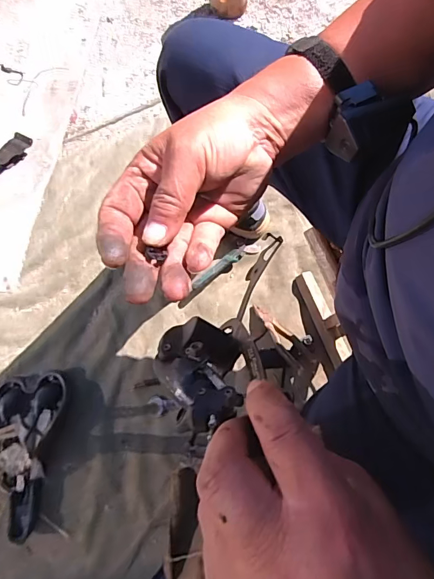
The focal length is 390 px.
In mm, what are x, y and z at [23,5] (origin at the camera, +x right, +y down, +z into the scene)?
(-550, -822, 1058)

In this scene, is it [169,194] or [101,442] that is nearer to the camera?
[169,194]

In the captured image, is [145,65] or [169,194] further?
[145,65]

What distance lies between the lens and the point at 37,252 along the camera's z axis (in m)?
0.898

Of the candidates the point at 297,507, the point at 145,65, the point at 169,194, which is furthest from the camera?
the point at 145,65

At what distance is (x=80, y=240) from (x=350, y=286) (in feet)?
2.299

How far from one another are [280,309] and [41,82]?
32.58 inches

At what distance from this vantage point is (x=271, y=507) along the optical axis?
7.46 inches

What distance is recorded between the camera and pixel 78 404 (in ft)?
2.731

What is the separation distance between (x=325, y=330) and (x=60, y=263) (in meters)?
0.565

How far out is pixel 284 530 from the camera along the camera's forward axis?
183mm

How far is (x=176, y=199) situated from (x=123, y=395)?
0.648 metres

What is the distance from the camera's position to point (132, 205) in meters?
0.259

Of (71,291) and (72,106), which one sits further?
(72,106)

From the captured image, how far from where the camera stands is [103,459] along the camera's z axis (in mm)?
820

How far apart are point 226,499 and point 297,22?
1.126 meters

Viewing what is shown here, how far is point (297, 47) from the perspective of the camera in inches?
10.14

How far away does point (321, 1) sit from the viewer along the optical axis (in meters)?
0.905

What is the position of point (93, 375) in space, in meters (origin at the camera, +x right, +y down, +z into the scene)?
(-0.218, 0.139, 0.842)

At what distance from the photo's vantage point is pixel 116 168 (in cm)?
93.4

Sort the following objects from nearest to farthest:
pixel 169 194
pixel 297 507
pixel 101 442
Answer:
1. pixel 297 507
2. pixel 169 194
3. pixel 101 442

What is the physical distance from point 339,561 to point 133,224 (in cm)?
20.2

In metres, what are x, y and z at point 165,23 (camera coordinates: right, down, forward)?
(-0.146, -0.755, 0.989)
